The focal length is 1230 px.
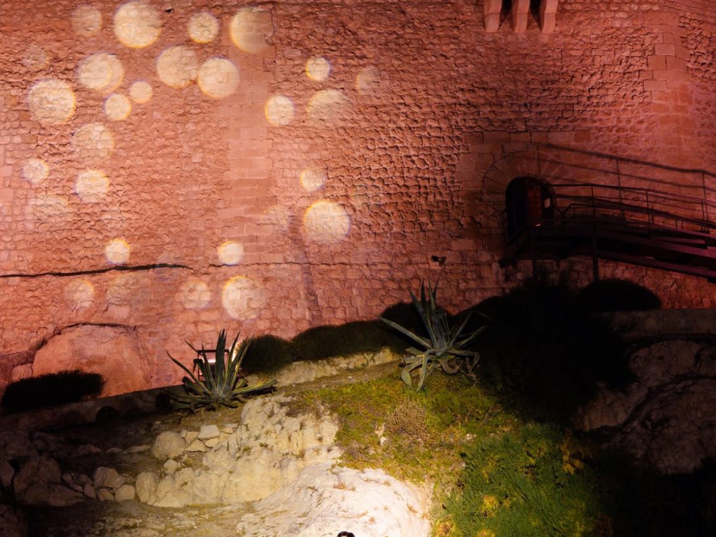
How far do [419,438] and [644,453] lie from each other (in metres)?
2.02

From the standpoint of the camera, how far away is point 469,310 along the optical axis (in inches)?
533

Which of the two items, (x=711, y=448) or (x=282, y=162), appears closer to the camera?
(x=711, y=448)

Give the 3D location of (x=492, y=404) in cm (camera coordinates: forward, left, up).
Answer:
(1169, -126, -128)

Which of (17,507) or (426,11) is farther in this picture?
(426,11)

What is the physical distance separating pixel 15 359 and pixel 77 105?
352 centimetres

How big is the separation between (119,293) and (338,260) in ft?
9.20

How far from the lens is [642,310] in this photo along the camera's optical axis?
13.7 m

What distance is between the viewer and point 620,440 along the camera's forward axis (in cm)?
1147

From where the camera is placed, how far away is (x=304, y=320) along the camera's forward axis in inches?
602

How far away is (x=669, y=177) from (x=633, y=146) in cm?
62

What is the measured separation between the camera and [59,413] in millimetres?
12452

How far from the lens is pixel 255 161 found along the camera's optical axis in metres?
15.9

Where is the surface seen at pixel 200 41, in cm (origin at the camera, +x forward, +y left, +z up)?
(1626, 210, 303)

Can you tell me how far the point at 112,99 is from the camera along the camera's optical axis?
16.1 meters

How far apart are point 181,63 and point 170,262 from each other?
275cm

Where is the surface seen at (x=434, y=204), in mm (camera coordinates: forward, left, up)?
(16095, -991, 836)

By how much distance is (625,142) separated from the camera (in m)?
16.6

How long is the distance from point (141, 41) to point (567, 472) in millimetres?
8675

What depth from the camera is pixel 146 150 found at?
1592cm
